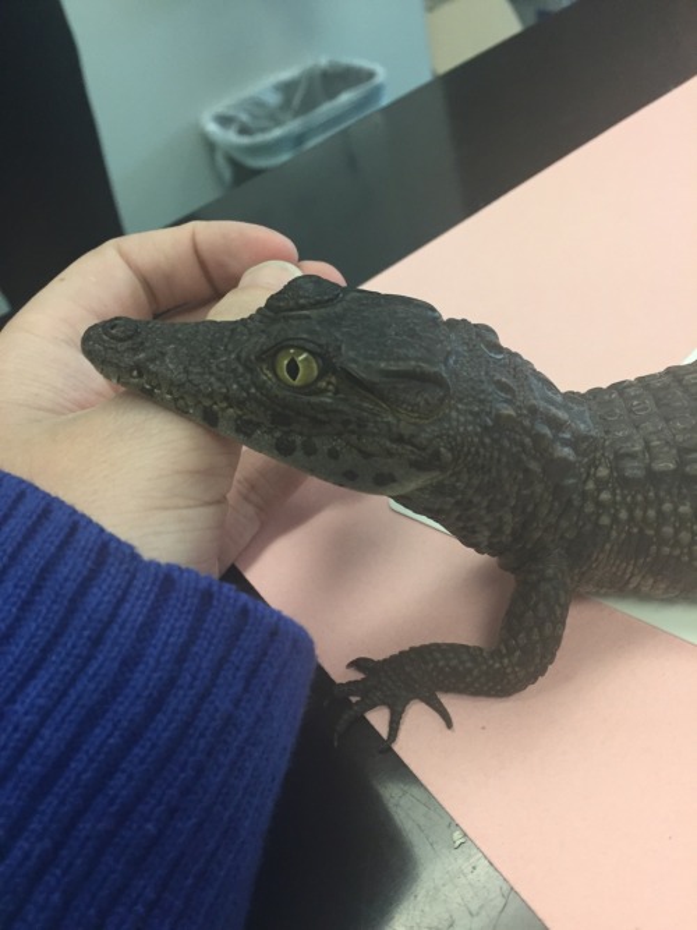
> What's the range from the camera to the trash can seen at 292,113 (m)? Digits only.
2.395
